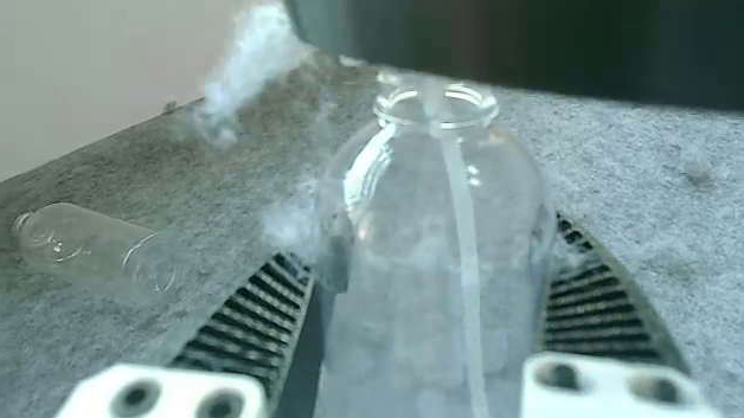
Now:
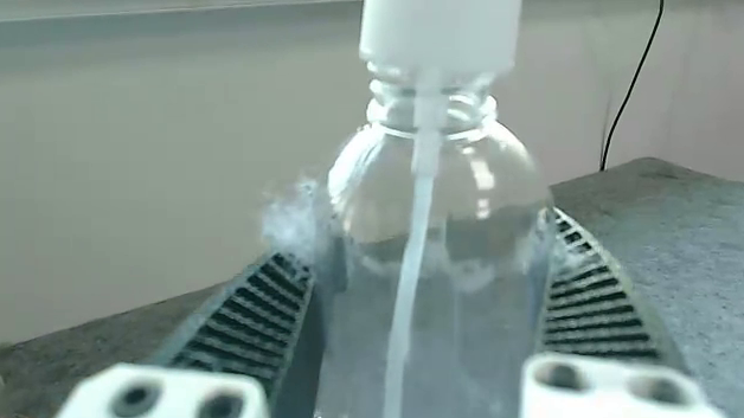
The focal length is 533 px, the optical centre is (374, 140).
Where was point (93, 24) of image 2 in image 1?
out of view
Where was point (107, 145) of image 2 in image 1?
out of view
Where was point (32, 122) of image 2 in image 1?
out of view
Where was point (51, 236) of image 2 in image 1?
out of view
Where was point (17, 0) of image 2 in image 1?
out of view
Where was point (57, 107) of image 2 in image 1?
out of view
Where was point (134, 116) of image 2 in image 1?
out of view
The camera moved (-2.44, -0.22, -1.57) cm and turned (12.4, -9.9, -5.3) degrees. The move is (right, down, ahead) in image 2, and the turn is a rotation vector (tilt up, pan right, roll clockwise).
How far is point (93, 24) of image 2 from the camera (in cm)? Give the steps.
Match in image 1: out of view, so can't triangulate
Depth ≈ 39.5 cm
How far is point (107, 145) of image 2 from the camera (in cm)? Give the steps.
Match in image 1: out of view, so can't triangulate
Depth ≈ 41.8 cm
